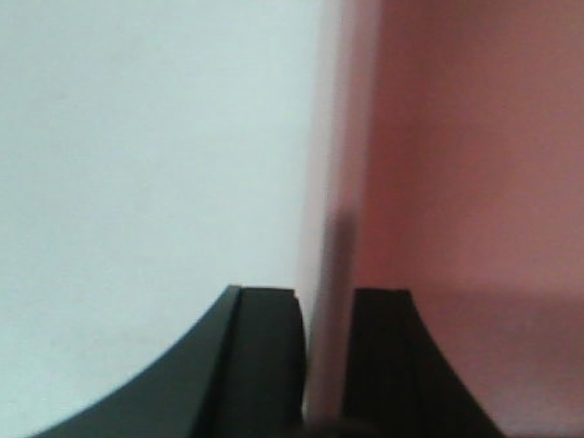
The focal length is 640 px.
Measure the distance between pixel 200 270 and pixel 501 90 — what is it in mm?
99

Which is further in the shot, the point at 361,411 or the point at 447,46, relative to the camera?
the point at 447,46

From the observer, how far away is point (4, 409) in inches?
8.14

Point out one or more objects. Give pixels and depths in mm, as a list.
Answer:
- pink box [528,146]: 171 mm

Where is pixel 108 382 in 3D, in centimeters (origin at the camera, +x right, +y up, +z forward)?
(-5.6, -5.0, 20.1)

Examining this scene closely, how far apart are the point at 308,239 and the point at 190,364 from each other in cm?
10.7

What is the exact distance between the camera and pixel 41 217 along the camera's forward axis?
7.44 inches

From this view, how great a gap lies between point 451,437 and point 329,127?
0.392 ft

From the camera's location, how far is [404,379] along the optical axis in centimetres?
8.6

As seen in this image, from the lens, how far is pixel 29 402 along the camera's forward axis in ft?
0.672

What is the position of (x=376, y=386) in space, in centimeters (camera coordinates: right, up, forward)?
(1.1, -2.2, 8.5)

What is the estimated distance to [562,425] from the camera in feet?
0.634

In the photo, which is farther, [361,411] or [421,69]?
[421,69]

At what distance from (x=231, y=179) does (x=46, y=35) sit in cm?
6.5

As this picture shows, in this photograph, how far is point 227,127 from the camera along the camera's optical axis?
0.185m

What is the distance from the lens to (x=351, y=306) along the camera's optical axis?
0.342 feet

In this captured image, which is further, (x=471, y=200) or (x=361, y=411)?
(x=471, y=200)

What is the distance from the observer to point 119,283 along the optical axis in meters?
0.194
